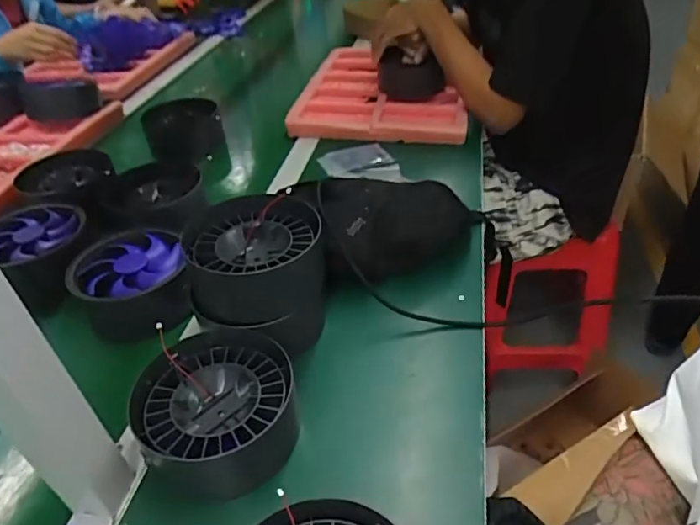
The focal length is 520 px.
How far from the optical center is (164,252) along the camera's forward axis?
649 mm

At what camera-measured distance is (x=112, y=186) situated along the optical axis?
0.78 m

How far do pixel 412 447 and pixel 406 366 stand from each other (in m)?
0.10

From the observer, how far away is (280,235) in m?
0.56

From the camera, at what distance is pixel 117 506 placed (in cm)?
44.0

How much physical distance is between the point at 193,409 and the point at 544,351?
108.2cm

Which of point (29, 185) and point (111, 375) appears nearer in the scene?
point (111, 375)

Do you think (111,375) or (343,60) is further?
(343,60)

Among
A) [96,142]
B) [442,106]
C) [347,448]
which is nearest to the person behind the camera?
[347,448]

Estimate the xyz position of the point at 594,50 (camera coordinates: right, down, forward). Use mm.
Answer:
(485, -420, 1016)

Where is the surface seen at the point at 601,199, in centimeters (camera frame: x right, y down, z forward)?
(58.8, -14.6, 120.0)

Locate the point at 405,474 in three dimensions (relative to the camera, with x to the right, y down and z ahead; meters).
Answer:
(0.048, 0.186, 0.452)

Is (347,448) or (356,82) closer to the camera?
(347,448)

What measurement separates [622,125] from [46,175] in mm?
1160

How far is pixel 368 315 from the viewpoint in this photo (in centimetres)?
60.2

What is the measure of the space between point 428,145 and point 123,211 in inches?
21.98

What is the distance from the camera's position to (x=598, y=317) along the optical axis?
1432 mm

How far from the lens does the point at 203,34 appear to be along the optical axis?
176.7cm

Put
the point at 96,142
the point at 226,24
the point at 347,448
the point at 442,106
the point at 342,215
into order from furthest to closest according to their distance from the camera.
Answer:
the point at 226,24, the point at 96,142, the point at 442,106, the point at 342,215, the point at 347,448

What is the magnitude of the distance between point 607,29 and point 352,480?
96.5 cm

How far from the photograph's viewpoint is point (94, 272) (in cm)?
62.7

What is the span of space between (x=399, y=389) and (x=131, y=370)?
356 millimetres

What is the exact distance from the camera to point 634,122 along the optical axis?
116.2 cm
